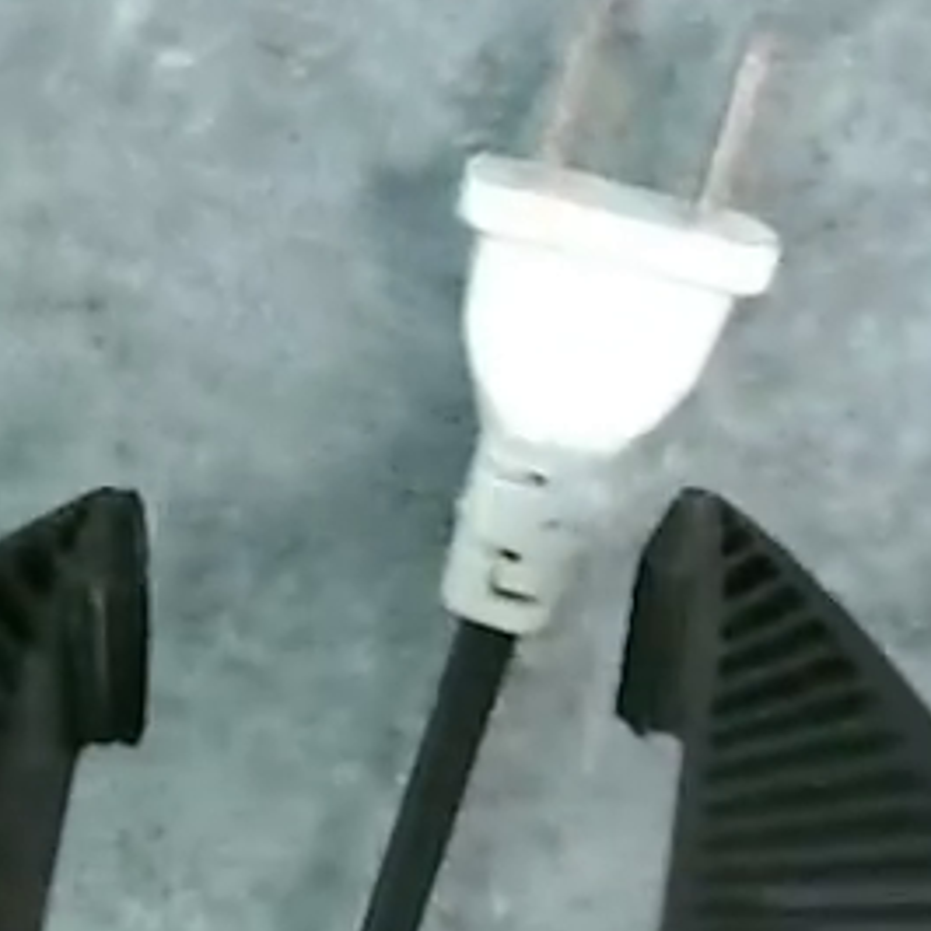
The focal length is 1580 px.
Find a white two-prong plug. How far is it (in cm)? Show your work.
Position in the image: (610, 281)
Edges: (466, 318), (721, 327)
Apparent size = √((721 − 466)² + (327 − 318)²) = 255 px
Physical size ≈ 2.2 cm
Distance = focal length × physical size / apparent size = 1580 × 2.2 / 255 = 13.6 cm
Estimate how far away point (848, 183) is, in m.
0.133
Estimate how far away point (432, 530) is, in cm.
15.8
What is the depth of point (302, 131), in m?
0.142
